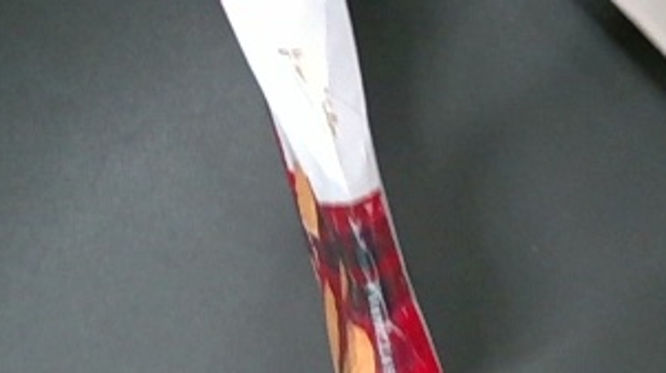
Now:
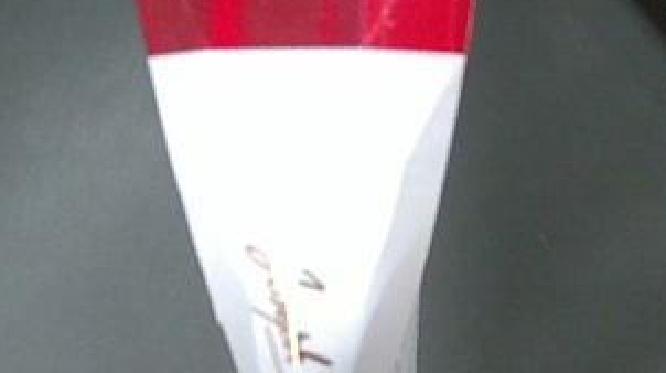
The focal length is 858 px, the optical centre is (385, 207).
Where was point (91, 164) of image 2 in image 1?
[125, 193]
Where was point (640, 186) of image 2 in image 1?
[620, 196]
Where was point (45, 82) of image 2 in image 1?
[83, 122]
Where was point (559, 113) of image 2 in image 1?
[543, 133]
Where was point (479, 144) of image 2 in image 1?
[472, 164]
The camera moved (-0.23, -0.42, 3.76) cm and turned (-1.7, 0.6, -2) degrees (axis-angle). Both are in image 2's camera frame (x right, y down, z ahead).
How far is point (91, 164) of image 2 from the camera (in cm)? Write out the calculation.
Same point in image 1: (125, 193)
Lens distortion: small
With the camera's turn undone = (125, 193) rotated by (1.7, -0.6, 2) degrees = (116, 158)
Parallax in x = 116 - 91 = 25 px
Pixels from centre = 116 - 385 = -269 px
Depth = (focal length × move right - pixels from centre × move ahead) / parallax = (858 × (-0.23) - (-269) × 3.76) / 25 = (-197.34 - (-1011.44)) / 25 = 814.1 / 25 = 32.6 cm
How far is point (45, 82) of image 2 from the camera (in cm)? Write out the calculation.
Same point in image 1: (83, 122)
Lens distortion: small
With the camera's turn undone = (83, 122) rotated by (1.7, -0.6, 2) degrees = (75, 85)
Parallax in x = 75 - 45 = 30 px
Pixels from centre = 75 - 385 = -310 px
Depth = (focal length × move right - pixels from centre × move ahead) / parallax = (858 × (-0.23) - (-310) × 3.76) / 30 = (-197.34 - (-1165.6)) / 30 = 968.26 / 30 = 32.3 cm
